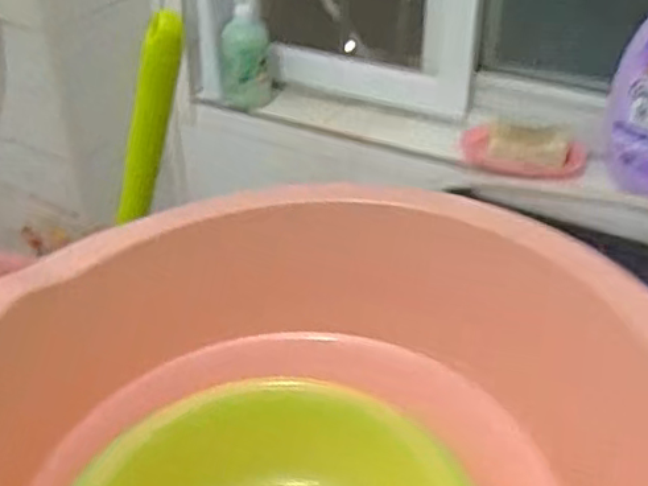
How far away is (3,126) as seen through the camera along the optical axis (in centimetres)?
119.0

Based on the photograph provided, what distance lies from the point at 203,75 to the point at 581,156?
0.583m

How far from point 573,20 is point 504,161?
220mm

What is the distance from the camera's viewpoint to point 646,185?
943 millimetres

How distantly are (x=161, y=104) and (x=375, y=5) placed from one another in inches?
29.83

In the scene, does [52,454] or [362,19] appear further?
[362,19]

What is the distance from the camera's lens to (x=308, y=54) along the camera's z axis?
1186 millimetres

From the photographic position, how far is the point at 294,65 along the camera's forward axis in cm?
119.5

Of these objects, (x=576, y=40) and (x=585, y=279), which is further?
(x=576, y=40)

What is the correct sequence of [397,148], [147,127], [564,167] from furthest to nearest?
[397,148]
[564,167]
[147,127]

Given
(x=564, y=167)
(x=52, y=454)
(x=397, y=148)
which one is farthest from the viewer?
(x=397, y=148)

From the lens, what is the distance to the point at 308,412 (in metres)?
0.505

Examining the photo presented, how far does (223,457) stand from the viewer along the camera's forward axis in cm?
49.9

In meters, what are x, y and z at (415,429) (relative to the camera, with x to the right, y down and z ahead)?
(0.057, 0.116, 0.482)

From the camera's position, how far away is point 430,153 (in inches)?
43.08

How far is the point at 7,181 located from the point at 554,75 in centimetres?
89.2

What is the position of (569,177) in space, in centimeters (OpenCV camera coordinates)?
(31.4, -8.4, 100.2)

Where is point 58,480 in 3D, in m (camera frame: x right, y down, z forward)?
(-0.161, 0.144, 0.463)

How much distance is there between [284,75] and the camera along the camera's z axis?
3.948ft

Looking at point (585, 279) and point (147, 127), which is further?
point (147, 127)

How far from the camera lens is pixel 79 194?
46.53 inches

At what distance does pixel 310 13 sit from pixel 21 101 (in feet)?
1.813

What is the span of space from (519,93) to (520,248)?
650 mm
